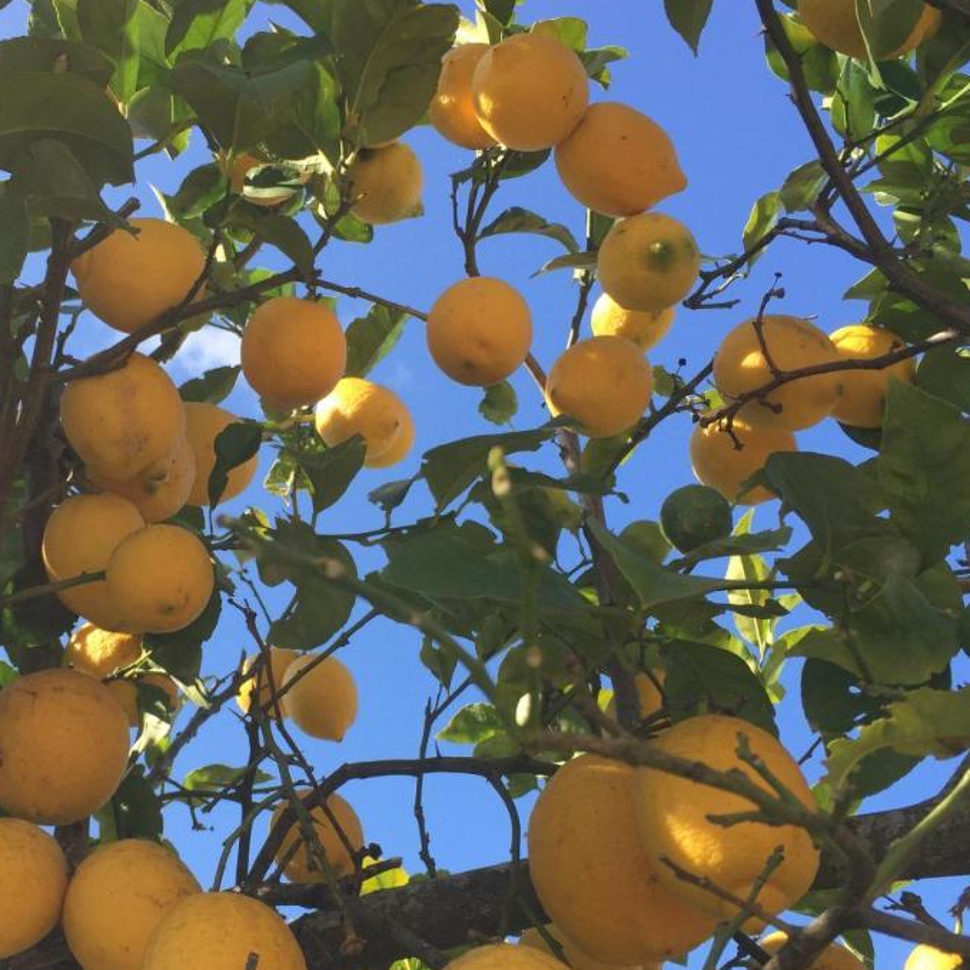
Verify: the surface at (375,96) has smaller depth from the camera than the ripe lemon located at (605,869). No.
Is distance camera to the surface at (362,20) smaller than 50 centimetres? No.
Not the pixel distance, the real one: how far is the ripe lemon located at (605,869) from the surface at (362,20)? They're about 380 millimetres apart.
